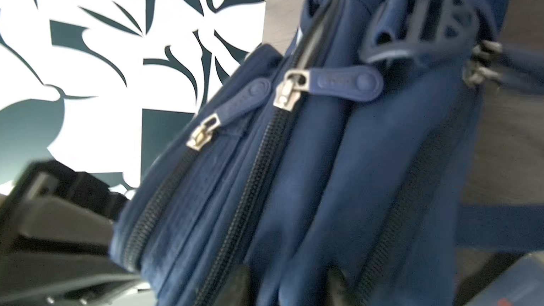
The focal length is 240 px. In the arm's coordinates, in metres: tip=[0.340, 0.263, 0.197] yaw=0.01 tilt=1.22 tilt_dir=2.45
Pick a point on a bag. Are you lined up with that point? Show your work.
Bag: pixel (319, 121)
Where the gripper would land, going straight down: (287, 275)
Error right in the image ≈ 0.013 m
Error up in the image ≈ 0.056 m
Image right, in the arm's axes = (cos(yaw), sin(yaw)) = (cos(0.01), sin(0.01)) = (1.000, 0.010)
Image up, in the arm's axes = (-sin(yaw), cos(yaw)) = (-0.010, 1.000)
Move = error right × image right + error up × image up = 0.013 × (1.000, 0.010) + 0.056 × (-0.010, 1.000) = (0.012, 0.056) m
New position = tip + move = (0.340, 0.263) + (0.012, 0.056) = (0.352, 0.319) m
Distance to move = √(0.012² + 0.056²) = 0.057 m
Lined up (within 0.02 m)? 0.057 ≥ 0.02, so no
